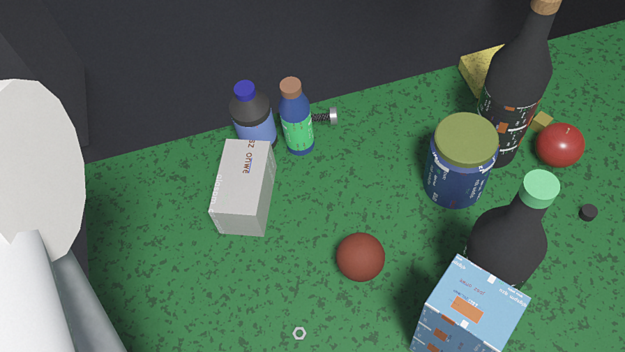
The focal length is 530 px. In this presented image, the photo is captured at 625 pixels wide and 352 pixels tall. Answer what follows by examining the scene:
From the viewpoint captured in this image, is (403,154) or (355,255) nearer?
(355,255)

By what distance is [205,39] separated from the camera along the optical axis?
199.3 centimetres

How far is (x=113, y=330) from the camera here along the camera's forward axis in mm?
407

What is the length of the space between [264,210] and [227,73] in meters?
1.222

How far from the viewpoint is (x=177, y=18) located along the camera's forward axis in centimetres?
206.3

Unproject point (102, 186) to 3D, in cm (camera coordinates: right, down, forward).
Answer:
(-33.8, 1.6, 84.7)

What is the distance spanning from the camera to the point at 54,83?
1612mm

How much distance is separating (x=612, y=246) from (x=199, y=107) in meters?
1.400

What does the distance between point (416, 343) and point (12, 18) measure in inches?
54.75

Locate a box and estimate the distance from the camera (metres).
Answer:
(243, 188), 0.740 metres

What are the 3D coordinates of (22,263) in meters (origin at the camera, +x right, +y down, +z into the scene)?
(-0.141, 0.042, 0.256)

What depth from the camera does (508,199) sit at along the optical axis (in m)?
0.779

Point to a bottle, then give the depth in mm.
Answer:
(514, 232), 503 mm

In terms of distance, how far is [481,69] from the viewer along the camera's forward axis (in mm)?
864

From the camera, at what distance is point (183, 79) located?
1897mm

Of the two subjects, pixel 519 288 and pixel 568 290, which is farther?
pixel 568 290

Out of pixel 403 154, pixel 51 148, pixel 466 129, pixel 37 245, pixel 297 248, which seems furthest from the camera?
pixel 403 154

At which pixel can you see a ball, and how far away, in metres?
(360, 257), 0.683 metres

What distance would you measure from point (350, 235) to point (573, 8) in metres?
1.661

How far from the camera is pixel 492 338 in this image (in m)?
0.492
